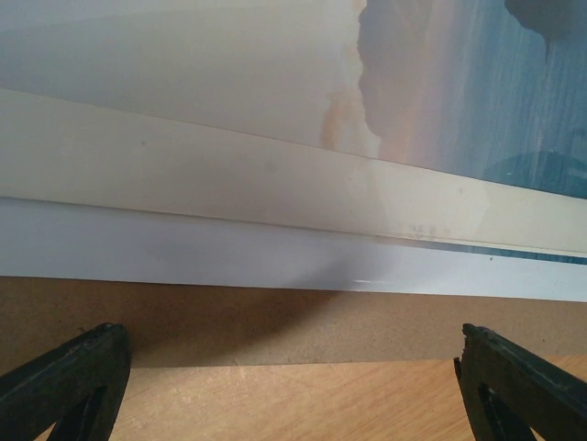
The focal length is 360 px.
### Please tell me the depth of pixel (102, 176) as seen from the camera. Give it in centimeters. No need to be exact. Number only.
9

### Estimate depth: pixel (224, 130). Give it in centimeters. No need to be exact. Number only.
10

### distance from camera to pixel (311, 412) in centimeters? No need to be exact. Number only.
12

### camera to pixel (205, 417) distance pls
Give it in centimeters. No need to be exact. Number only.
11

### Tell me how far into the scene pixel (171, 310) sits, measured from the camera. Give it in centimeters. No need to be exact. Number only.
10

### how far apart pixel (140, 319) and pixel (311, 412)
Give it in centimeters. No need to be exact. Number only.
7

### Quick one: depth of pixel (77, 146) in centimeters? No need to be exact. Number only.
9

